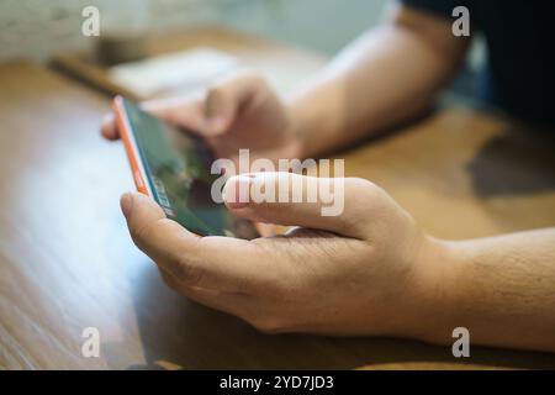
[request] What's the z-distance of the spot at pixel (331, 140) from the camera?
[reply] 0.648 m, roughly.
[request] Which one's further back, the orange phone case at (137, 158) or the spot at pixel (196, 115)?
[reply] It would be the spot at pixel (196, 115).
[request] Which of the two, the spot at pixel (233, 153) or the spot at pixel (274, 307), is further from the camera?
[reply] Probably the spot at pixel (233, 153).
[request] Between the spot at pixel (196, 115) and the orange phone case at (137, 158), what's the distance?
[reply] Looks like 0.150 m.
